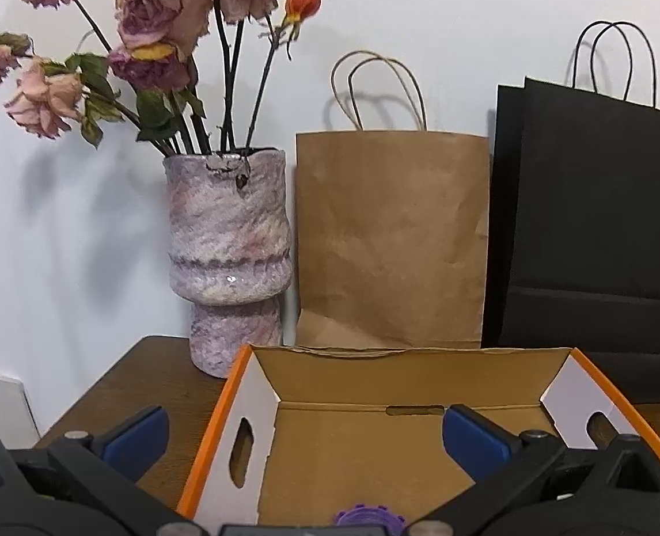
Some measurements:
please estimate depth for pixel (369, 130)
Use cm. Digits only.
46.9
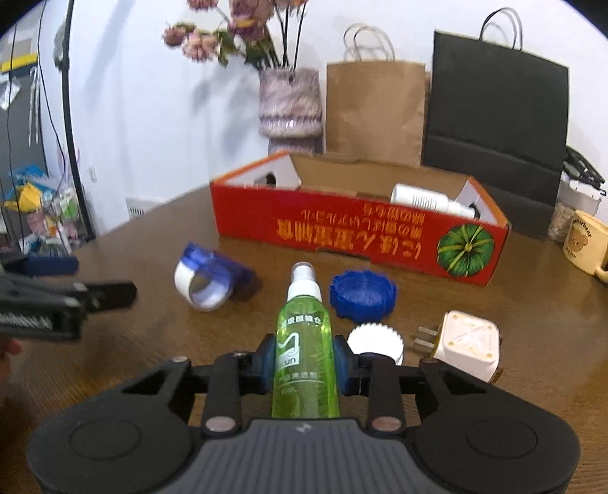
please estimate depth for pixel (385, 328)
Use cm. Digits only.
18.8
